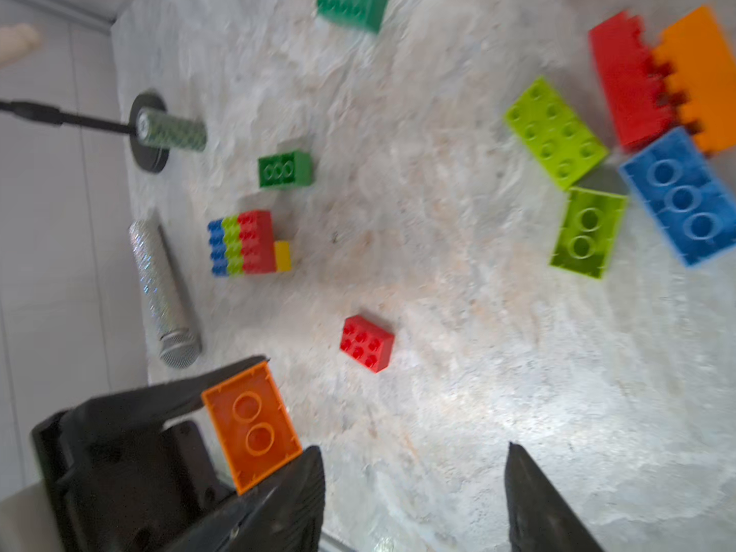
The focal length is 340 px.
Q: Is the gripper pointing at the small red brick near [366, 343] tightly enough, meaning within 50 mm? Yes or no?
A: No
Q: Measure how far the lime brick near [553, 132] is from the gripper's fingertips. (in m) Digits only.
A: 0.197
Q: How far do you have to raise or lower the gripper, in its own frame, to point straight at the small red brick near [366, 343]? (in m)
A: 0.118 down
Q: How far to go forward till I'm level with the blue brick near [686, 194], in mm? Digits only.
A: 119
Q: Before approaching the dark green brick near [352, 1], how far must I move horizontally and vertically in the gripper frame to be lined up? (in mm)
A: 53 left / 146 up
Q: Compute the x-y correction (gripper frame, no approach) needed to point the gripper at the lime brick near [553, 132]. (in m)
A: 0.089 right / 0.061 up
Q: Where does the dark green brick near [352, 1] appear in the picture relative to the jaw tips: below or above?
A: Above
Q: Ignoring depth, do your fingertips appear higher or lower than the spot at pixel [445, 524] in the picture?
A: Higher
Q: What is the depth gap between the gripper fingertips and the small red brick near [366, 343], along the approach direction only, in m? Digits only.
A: 0.195
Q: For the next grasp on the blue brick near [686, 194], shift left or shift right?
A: right
